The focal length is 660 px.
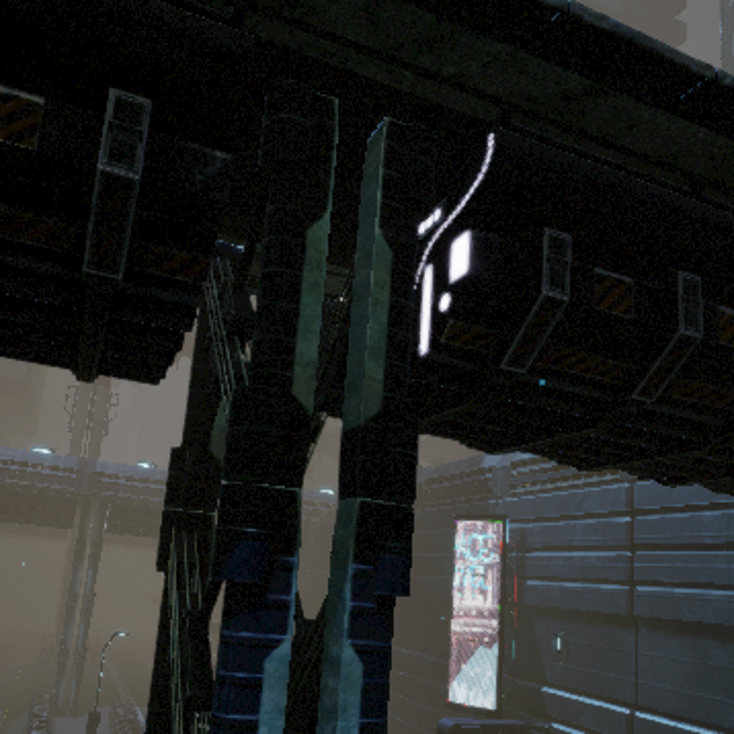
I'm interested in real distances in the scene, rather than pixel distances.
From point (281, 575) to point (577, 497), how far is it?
58.5ft

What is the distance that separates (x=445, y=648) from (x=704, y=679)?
36.1 feet

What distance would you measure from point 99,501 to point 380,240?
3501 cm

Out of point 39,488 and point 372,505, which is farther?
point 39,488

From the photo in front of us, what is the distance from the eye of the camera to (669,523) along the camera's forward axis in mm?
17263

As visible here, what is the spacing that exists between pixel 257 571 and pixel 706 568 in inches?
602

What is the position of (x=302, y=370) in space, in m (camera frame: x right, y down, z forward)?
(-0.46, 0.04, 4.57)

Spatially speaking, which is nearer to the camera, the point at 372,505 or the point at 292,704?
the point at 372,505

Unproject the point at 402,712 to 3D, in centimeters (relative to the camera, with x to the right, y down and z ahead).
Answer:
(149, 1446, 2596)

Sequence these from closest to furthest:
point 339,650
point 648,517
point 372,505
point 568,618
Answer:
point 339,650 → point 372,505 → point 648,517 → point 568,618

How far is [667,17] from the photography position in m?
58.7

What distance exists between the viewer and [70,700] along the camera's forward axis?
3184cm

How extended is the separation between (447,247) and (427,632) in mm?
23760

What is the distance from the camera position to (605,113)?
5481 millimetres

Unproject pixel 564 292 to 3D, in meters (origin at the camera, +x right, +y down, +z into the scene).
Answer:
(1.43, -0.51, 5.15)

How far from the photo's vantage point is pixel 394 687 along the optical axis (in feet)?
88.4

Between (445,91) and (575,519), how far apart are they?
17.6 meters

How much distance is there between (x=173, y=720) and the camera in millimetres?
4704

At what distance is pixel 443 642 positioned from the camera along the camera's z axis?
2494 centimetres

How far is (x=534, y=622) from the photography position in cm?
2089

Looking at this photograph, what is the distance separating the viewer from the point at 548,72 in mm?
5077

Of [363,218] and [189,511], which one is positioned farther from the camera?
[189,511]

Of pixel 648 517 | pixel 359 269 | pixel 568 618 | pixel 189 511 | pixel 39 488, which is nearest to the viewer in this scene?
pixel 359 269
